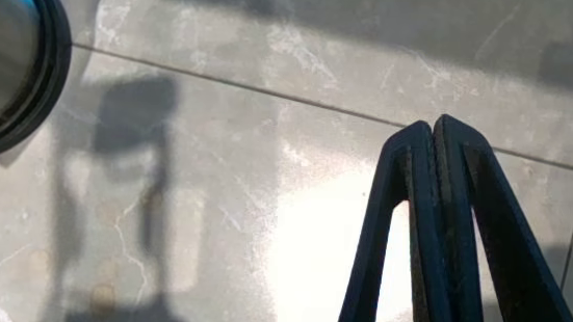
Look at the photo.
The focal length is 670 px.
estimated 3D distance, the spot at column 78, row 233 to the spot at column 307, row 231 (centimetres): 23.0
sensor-to-spot at column 307, row 231 distance (centimetres): 64.8
depth to the spot at column 311, row 109 (centimetres): 66.6
the spot at column 187, row 302 depth value (centimetres): 66.3
the spot at column 124, row 43 z-depth (centimetres): 71.8
